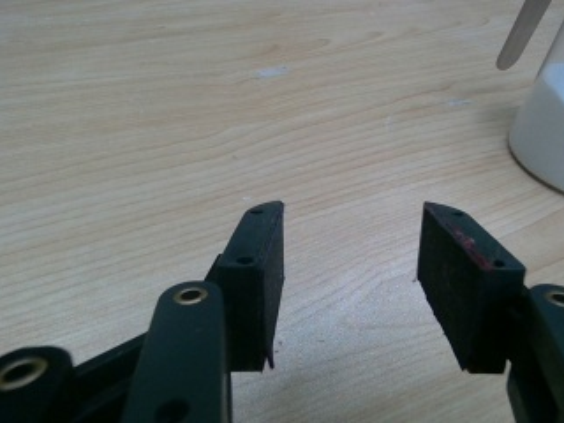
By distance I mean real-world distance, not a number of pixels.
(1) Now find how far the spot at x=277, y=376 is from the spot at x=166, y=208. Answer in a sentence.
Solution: The spot at x=166, y=208 and the spot at x=277, y=376 sit about 3.6 in from each other.
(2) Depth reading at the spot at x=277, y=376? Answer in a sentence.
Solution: The spot at x=277, y=376 appears at a camera distance of 4.9 in.
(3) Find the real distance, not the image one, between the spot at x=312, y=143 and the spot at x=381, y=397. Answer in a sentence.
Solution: A string stretched from the spot at x=312, y=143 to the spot at x=381, y=397 would measure 5.2 in.
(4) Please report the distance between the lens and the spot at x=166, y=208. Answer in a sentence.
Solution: Relative to the camera, the spot at x=166, y=208 sits at a depth of 7.0 in.
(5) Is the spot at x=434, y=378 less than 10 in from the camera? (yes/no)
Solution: yes
